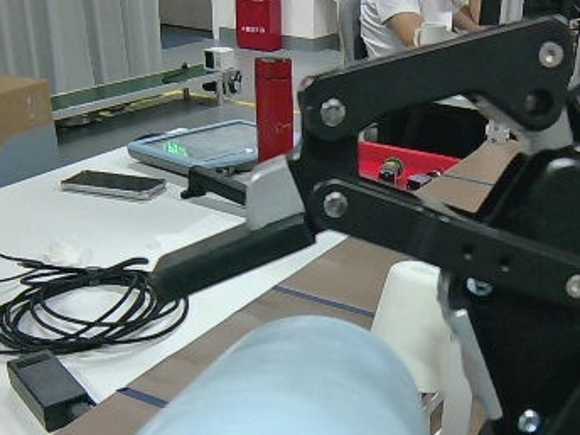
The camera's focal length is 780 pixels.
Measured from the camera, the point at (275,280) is 107 cm away.
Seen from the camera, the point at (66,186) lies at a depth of 140 cm.
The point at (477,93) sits 17 cm from the camera.
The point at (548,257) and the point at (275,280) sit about 91 cm from each other.
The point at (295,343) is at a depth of 19 cm.
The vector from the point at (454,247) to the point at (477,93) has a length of 3 cm.
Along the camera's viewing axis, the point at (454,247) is 17 cm out.
